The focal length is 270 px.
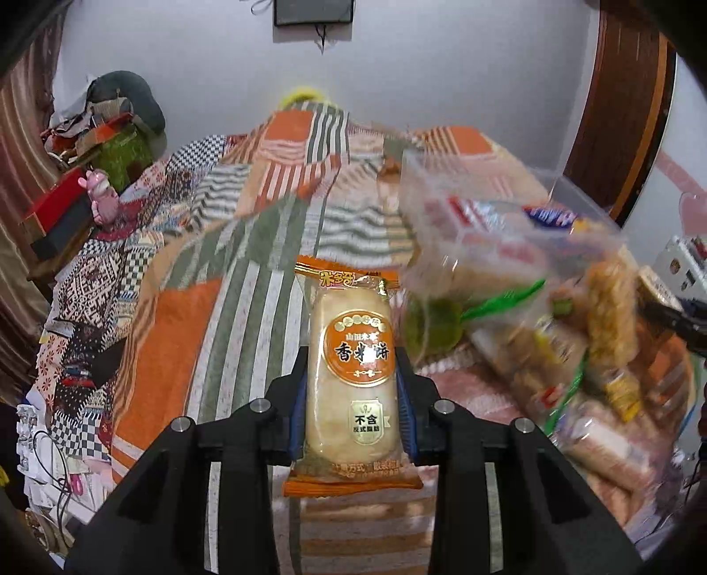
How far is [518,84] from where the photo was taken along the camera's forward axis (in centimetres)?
121.0

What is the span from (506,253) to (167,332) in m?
0.332

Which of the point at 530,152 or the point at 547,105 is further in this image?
the point at 530,152

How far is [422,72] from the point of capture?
3.895 ft

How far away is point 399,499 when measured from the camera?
0.128 meters

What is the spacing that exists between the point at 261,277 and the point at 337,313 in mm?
153

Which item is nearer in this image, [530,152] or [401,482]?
[401,482]

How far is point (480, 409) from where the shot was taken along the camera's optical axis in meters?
0.158

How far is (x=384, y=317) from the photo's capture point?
0.366 ft

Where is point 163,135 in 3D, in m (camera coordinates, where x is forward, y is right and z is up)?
(1.150, -1.153, 0.908)

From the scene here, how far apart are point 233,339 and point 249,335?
0.047 feet

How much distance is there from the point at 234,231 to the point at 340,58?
4.590 feet

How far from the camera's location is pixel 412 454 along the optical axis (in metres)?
0.067

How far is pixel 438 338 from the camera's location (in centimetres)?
17.3

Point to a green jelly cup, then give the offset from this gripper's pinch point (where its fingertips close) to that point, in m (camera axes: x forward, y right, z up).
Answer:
(431, 327), offset (0.036, 0.049, 0.008)

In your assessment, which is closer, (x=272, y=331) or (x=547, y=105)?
(x=272, y=331)

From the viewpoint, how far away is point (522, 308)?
0.516 ft

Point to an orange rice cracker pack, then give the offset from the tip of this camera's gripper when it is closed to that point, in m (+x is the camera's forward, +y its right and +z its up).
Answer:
(351, 376), offset (-0.036, -0.001, 0.002)

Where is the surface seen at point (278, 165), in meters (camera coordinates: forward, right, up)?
(0.542, -0.167, 0.265)
